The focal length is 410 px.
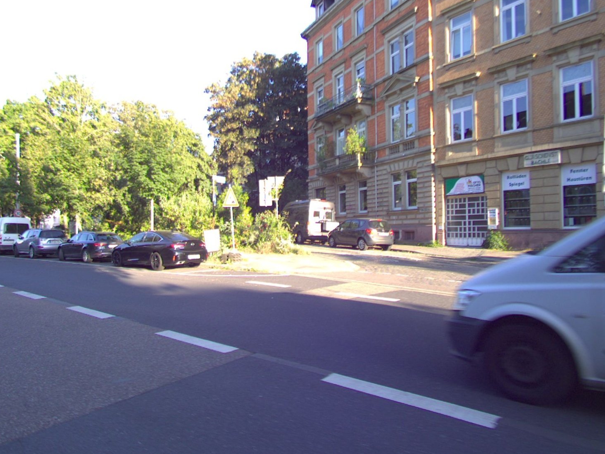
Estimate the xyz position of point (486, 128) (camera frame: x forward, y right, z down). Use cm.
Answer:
(1975, 837, -437)

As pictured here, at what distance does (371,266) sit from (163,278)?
636cm

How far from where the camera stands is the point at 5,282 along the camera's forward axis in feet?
31.3

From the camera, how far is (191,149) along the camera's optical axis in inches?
1271

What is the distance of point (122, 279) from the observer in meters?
10.3

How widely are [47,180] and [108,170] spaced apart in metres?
7.05

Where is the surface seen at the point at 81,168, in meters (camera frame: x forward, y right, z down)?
(24.72, -13.81, -3.54)

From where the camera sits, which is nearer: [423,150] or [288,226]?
[288,226]

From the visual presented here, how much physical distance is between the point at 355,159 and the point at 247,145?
41.8 ft

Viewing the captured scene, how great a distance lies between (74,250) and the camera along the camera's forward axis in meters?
19.1

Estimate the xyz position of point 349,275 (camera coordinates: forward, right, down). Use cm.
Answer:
(1172, 129, 131)

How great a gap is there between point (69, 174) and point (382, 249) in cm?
1921

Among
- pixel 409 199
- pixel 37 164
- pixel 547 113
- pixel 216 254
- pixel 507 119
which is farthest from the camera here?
pixel 37 164

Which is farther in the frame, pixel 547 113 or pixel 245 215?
pixel 245 215

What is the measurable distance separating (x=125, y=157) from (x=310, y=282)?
12.7 metres

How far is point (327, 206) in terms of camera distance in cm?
2560

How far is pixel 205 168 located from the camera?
104 feet

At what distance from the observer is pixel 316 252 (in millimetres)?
17366

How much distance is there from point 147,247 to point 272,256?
4.78m

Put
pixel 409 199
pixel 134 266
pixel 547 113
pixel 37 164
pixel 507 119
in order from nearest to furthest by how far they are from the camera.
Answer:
1. pixel 134 266
2. pixel 547 113
3. pixel 507 119
4. pixel 409 199
5. pixel 37 164

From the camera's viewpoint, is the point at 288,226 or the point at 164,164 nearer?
the point at 164,164

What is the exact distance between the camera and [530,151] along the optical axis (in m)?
18.3

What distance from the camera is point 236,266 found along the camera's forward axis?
14404 millimetres
